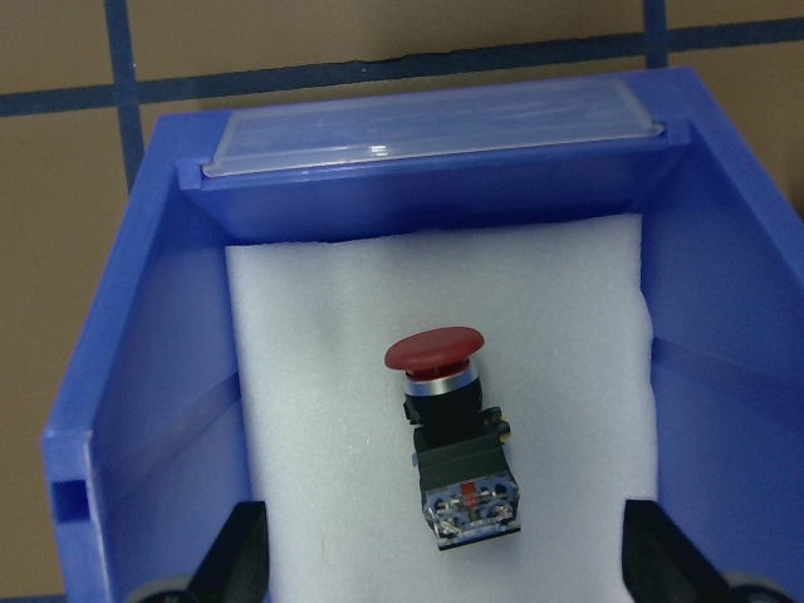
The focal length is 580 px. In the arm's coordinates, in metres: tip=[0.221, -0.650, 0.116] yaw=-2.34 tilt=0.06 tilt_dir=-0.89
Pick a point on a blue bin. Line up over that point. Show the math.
Blue bin: pixel (146, 415)
Going straight down, the gripper lands at: (439, 451)
Error right in the image ≈ -0.085 m
Error up in the image ≈ 0.028 m
Image right, in the arm's axes = (cos(yaw), sin(yaw)) = (cos(-2.34), sin(-2.34)) = (-0.696, -0.718)
Image up, in the arm's axes = (-sin(yaw), cos(yaw)) = (0.718, -0.696)
Move = error right × image right + error up × image up = -0.085 × (-0.696, -0.718) + 0.028 × (0.718, -0.696) = (0.079, 0.042) m
New position = tip + move = (0.221, -0.650) + (0.079, 0.042) = (0.300, -0.608) m
Length of the move = √(0.079² + 0.042²) = 0.089 m
Already lined up (within 0.02 m)? 0.089 ≥ 0.02, so no
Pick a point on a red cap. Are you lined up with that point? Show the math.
Red cap: pixel (431, 354)
Going straight down, the gripper lands at: (439, 451)
Error right in the image ≈ -0.003 m
Error up in the image ≈ 0.038 m
Image right, in the arm's axes = (cos(yaw), sin(yaw)) = (cos(-2.34), sin(-2.34)) = (-0.696, -0.718)
Image up, in the arm's axes = (-sin(yaw), cos(yaw)) = (0.718, -0.696)
Move = error right × image right + error up × image up = -0.003 × (-0.696, -0.718) + 0.038 × (0.718, -0.696) = (0.029, -0.024) m
New position = tip + move = (0.221, -0.650) + (0.029, -0.024) = (0.250, -0.674) m
Length of the move = √(0.029² + (-0.024)²) = 0.038 m
Lined up (within 0.02 m)? 0.038 ≥ 0.02, so no
